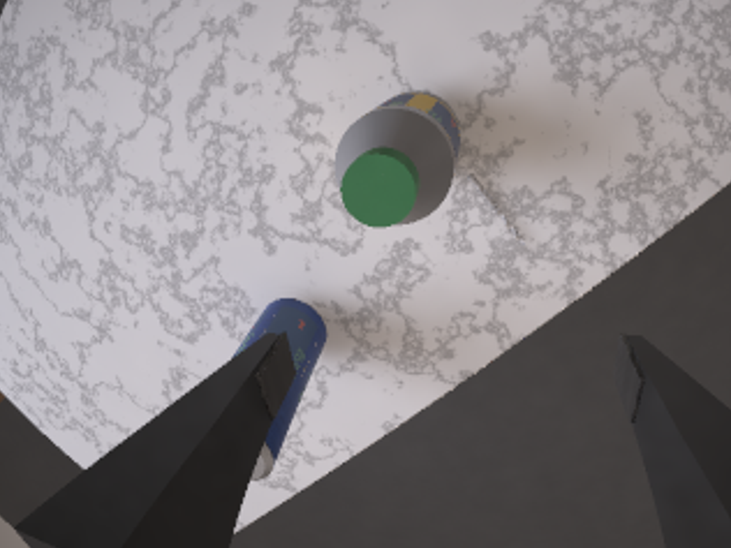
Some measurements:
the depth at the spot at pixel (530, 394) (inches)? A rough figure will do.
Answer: ~52 in
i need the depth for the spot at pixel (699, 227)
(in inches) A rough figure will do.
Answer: ~39 in
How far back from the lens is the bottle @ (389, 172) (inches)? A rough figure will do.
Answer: ~7 in
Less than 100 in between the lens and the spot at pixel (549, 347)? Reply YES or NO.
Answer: YES
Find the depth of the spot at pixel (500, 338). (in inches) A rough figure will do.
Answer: ~14 in
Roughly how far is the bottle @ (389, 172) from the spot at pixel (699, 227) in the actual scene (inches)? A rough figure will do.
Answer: ~45 in
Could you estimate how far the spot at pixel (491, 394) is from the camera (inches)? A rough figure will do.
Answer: ~53 in
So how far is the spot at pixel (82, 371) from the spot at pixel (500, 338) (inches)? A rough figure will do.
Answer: ~17 in
